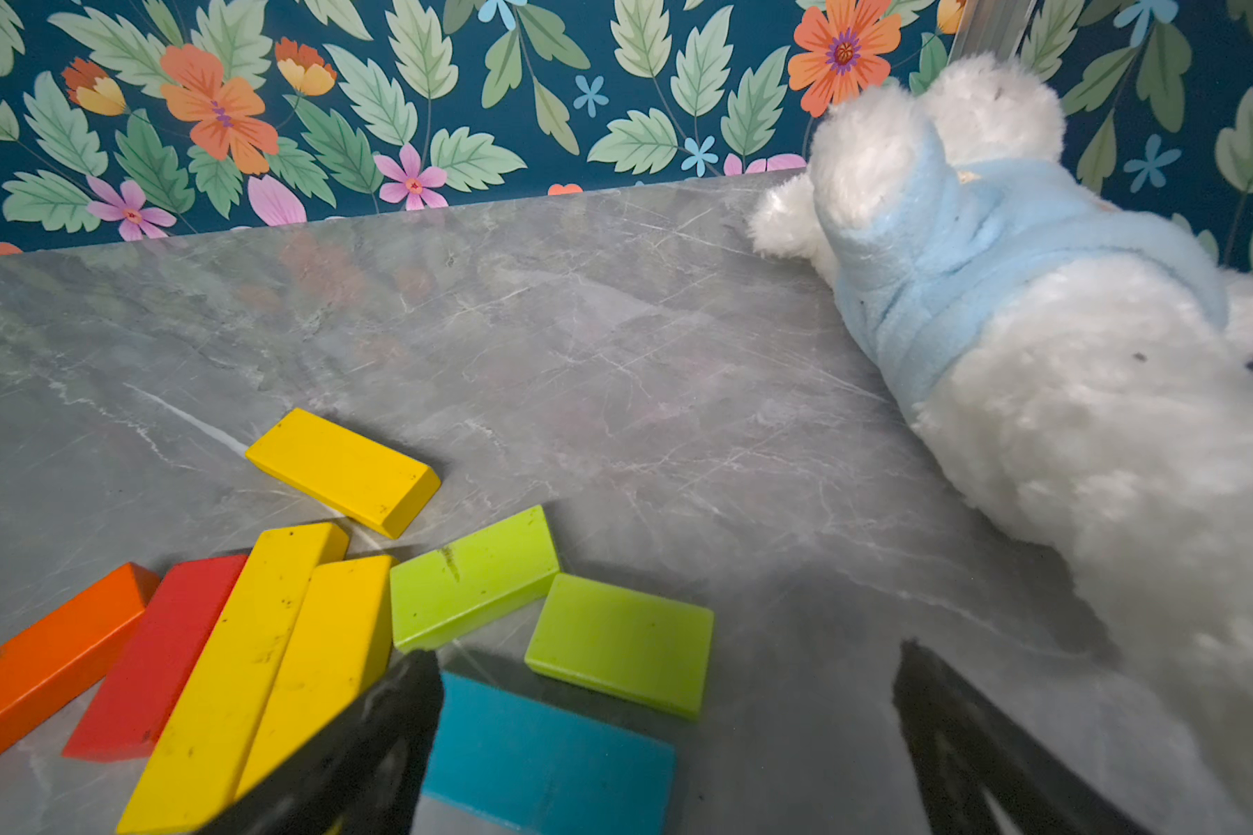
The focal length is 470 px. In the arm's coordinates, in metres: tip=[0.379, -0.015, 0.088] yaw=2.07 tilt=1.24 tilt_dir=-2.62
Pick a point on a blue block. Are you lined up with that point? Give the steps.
Blue block: pixel (543, 760)
Spot straight below the gripper: (663, 752)
Gap right in the picture ≈ -0.036 m
Gap up in the picture ≈ -0.002 m
Picture right, in the arm's axes = (cos(yaw), sin(yaw)) = (cos(2.07), sin(2.07)) = (-0.479, 0.878)
Picture up, in the arm's axes = (-sin(yaw), cos(yaw)) = (-0.878, -0.479)
Move = gap right * picture right + gap up * picture up = -0.036 * (-0.479, 0.878) + (-0.002) * (-0.878, -0.479) = (0.019, -0.031) m
New position = tip + move = (0.379, -0.015) + (0.019, -0.031) = (0.398, -0.046) m
Length of the move = sqrt(0.019^2 + (-0.031)^2) = 0.036 m
Lined up (within 0.02 m)? 0.036 >= 0.02, so no
